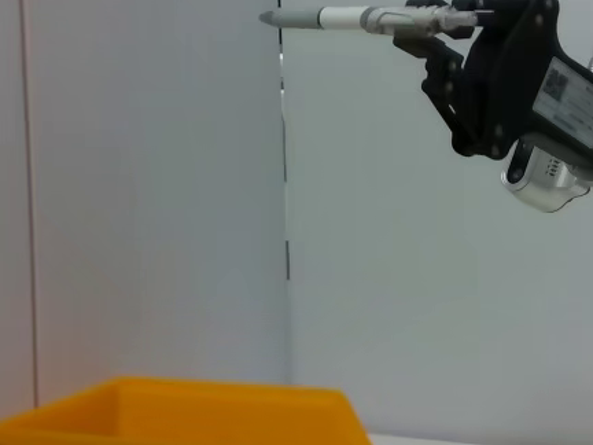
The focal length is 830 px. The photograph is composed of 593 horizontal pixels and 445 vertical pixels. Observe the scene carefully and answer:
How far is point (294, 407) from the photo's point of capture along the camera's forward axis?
580 mm

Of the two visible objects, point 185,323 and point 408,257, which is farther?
point 408,257

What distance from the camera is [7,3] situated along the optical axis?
0.538m

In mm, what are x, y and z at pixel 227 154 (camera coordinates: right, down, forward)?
(-67, -66, 802)

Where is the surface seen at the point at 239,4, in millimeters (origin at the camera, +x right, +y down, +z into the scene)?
(-57, -217, 826)

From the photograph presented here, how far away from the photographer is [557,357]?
2.734 feet

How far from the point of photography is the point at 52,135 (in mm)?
577

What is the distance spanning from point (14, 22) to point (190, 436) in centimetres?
31.0

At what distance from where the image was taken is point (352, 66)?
2.901 ft

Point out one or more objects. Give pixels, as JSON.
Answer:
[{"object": "pen", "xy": [338, 17]}]

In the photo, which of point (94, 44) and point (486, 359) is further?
point (486, 359)

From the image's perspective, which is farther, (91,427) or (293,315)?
(293,315)

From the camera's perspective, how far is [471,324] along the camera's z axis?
2.823ft

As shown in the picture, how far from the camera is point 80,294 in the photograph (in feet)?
1.985

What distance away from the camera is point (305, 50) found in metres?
0.902

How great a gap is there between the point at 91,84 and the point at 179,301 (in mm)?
209

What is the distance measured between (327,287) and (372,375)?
105mm

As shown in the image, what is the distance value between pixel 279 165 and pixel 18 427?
458mm
